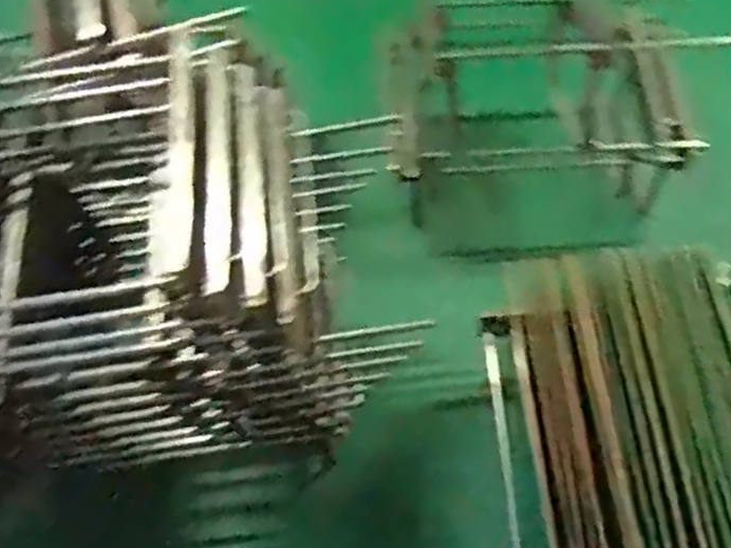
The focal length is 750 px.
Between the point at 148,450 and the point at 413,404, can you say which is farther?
the point at 413,404

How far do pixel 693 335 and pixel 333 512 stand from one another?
91.1cm

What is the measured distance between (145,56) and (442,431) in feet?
3.13

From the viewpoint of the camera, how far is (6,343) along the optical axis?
106.9cm

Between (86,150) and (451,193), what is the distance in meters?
0.76

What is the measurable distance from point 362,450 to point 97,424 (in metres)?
0.62

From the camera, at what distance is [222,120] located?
3.498 ft

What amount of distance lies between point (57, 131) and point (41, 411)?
48.7cm

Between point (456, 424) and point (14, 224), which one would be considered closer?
point (14, 224)

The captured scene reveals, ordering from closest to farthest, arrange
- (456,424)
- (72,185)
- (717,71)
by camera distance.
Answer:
(72,185) → (456,424) → (717,71)

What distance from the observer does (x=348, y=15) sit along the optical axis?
7.661ft

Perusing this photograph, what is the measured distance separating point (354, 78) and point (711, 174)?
1110 millimetres

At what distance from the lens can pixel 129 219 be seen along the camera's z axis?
1.52m

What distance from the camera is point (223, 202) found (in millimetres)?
1063

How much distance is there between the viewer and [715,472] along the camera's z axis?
1.06m

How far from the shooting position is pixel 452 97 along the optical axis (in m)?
1.75

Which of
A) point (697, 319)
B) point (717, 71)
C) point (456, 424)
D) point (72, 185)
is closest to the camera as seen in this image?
point (697, 319)

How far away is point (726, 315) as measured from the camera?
1.16 metres

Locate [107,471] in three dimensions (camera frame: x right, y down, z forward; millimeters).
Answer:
(-461, 362, 1401)

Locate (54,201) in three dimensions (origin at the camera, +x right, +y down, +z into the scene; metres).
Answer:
(-0.560, -0.127, 1.471)

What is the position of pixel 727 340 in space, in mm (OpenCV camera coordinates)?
(574, 105, 1135)

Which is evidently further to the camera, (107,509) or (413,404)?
(413,404)

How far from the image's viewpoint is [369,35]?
93.45 inches
